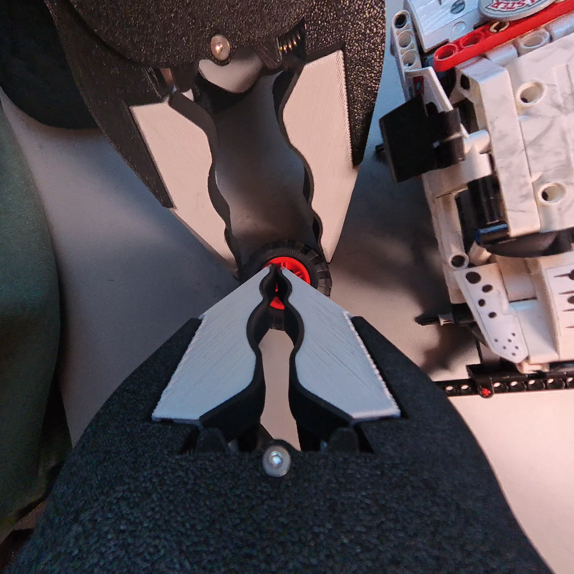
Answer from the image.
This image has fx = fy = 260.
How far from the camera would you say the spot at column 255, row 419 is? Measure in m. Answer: The depth is 0.075 metres.
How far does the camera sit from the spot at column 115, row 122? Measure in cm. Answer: I'd say 9.4 centimetres.
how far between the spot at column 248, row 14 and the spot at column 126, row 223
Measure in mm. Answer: I get 151 millimetres.
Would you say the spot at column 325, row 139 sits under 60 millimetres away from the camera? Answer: No.
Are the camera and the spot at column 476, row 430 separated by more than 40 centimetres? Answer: No.
